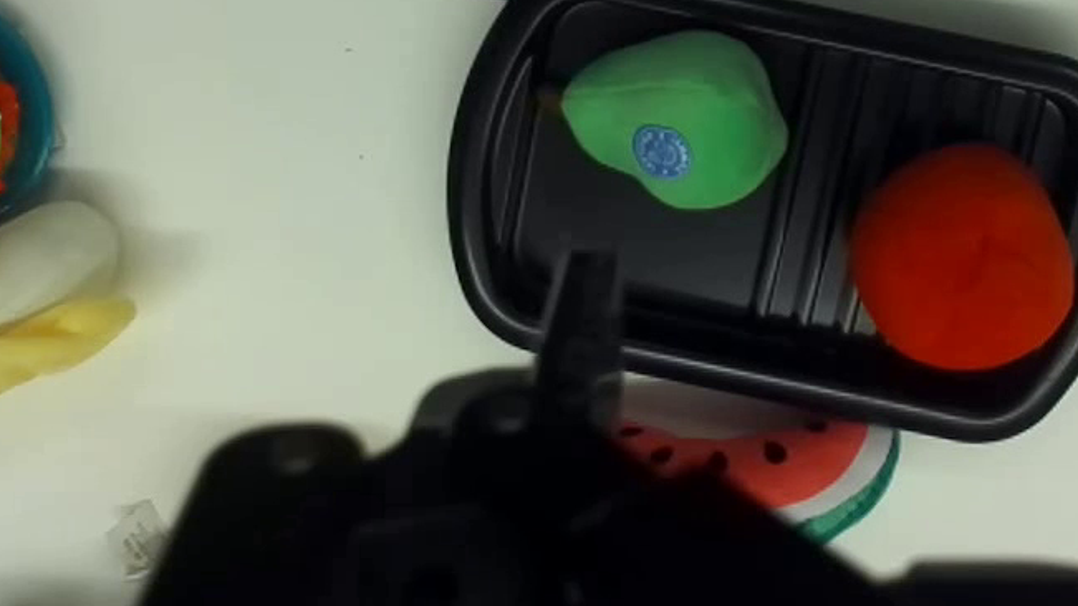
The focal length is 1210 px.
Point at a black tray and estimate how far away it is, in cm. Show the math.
Pixel: (744, 318)
Endpoints: (748, 392), (827, 10)
Apparent span = sqrt((827 - 748)^2 + (392 - 10)^2) = 390 px
True span: about 15.0 cm
Distance = focal length * true span / apparent span = 1210 * 15.0 / 390 = 46.5 cm
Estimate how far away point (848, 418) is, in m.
0.472
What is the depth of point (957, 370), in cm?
44.3
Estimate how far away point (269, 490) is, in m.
0.103
